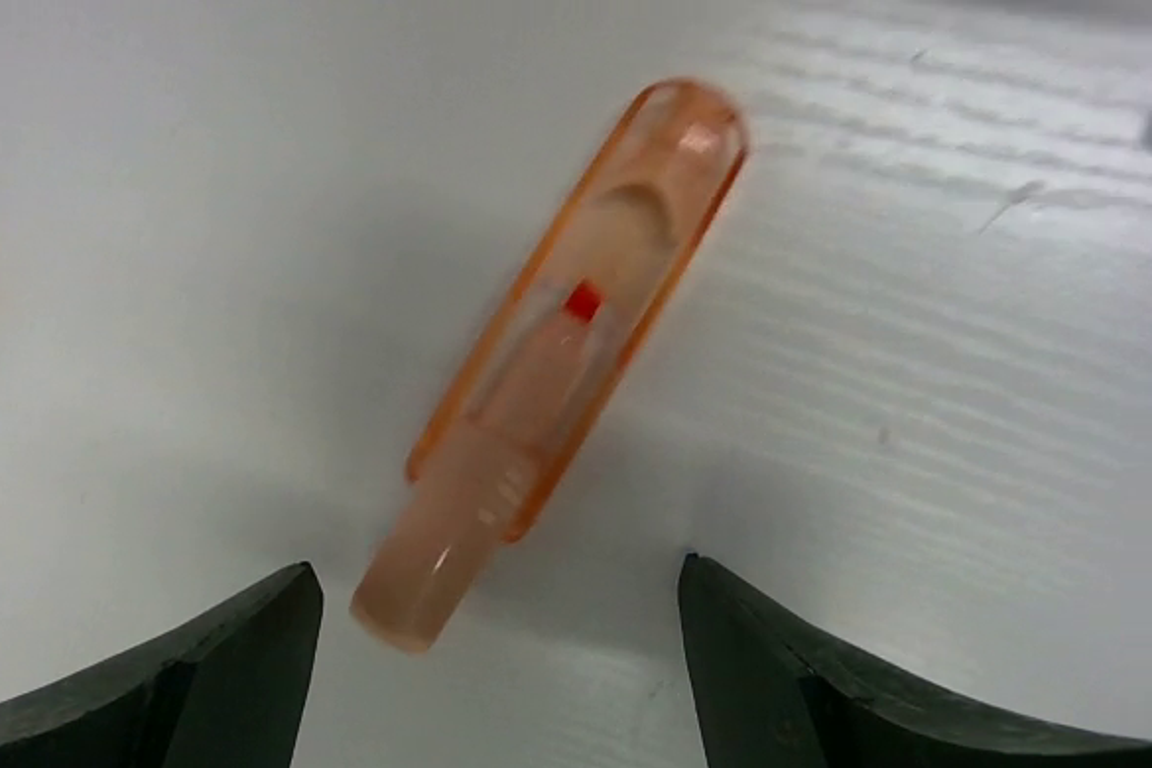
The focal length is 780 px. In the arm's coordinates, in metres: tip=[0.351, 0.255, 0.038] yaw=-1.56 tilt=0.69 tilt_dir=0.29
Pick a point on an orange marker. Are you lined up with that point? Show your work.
Orange marker: at (518, 408)
Spot straight below the gripper: (510, 564)
Offset right in the picture ~ 0.004 m
Offset up in the picture ~ 0.033 m
Picture right, in the arm's axes = (cos(yaw), sin(yaw)) = (cos(-1.56), sin(-1.56)) = (0.011, -1.000)
Picture up, in the arm's axes = (-sin(yaw), cos(yaw)) = (1.000, 0.011)
Move = offset right * picture right + offset up * picture up = 0.004 * (0.011, -1.000) + 0.033 * (1.000, 0.011) = (0.033, -0.004) m
Goal = tip + move = (0.351, 0.255) + (0.033, -0.004) = (0.384, 0.251) m
Distance to move = sqrt(0.033**2 + (-0.004)**2) = 0.033 m
Lined up (within 0.02 m)? 0.033 >= 0.02, so no
